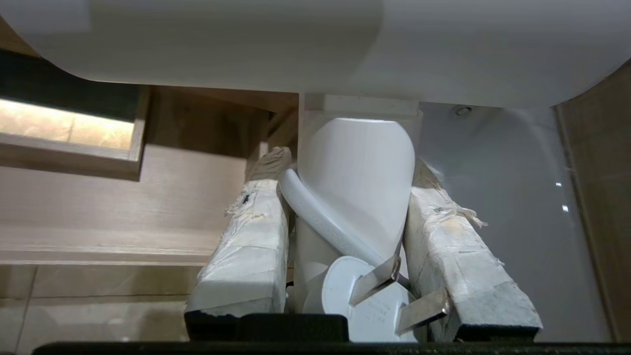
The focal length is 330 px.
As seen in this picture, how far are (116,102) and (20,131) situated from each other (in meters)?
0.20

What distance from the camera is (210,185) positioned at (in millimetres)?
846

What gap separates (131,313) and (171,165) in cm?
43.6

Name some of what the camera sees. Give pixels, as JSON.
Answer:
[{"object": "hair dryer", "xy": [355, 166]}]

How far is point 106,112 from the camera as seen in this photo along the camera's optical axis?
2.639ft

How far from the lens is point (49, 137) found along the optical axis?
727 millimetres

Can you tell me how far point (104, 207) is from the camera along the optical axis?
71.4 centimetres

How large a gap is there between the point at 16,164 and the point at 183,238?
1.154 feet

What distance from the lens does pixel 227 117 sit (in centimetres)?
92.1

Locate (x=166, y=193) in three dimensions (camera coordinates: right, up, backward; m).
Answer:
(-0.362, -0.039, -0.787)

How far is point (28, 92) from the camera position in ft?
2.42

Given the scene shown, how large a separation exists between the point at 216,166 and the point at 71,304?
20.09 inches

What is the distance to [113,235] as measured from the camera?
0.71 metres

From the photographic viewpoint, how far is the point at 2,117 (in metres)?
0.70

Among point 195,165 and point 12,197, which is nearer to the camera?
point 12,197

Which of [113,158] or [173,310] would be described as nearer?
[113,158]

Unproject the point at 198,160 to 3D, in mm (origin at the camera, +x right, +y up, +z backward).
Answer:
(-306, 44, -847)
